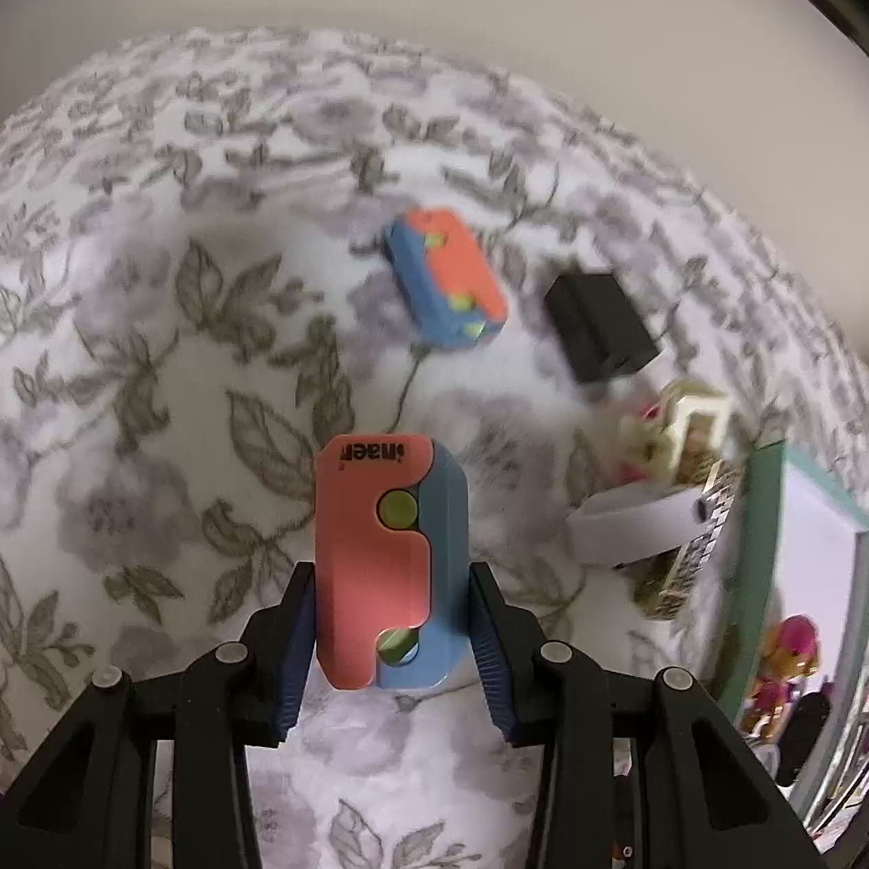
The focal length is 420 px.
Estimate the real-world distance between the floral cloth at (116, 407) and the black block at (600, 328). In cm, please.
22.3cm
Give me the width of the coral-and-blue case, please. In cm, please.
4.0cm
